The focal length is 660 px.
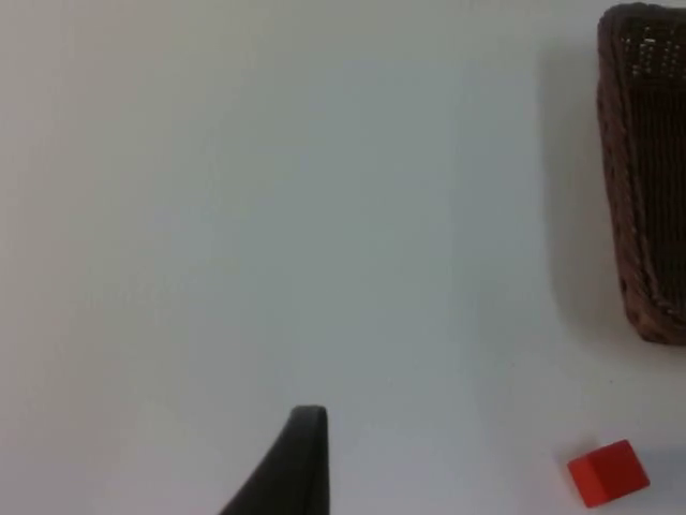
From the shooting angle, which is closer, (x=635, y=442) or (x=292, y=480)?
(x=292, y=480)

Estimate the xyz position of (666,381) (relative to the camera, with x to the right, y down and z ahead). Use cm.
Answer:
(21.1, 7.4, 43.9)

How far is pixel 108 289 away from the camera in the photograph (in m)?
0.438

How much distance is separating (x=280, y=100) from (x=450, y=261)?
7.62 inches

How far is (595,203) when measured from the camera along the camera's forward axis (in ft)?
1.666

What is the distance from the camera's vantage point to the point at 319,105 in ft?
1.752

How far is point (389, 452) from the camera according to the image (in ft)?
1.313

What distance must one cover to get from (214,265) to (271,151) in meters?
0.108

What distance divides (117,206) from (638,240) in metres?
0.352

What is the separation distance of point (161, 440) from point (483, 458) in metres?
0.194

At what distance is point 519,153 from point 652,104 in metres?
0.126

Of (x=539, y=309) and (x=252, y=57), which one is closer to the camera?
(x=539, y=309)

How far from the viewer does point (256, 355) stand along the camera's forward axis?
1.389 ft

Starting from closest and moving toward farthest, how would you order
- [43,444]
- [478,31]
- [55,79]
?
[43,444]
[55,79]
[478,31]

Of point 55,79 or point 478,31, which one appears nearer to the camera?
point 55,79

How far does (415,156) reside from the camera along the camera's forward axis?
20.32 inches

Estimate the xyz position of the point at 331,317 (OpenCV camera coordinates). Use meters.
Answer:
(-0.010, 0.032, 0.441)

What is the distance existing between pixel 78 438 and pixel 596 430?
0.316 meters

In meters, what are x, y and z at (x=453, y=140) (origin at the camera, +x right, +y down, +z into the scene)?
(0.086, -0.104, 0.528)

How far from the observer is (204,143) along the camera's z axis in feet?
1.656

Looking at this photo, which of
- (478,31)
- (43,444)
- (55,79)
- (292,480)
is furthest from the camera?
(478,31)

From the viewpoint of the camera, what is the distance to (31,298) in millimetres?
430

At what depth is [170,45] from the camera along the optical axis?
0.553 metres
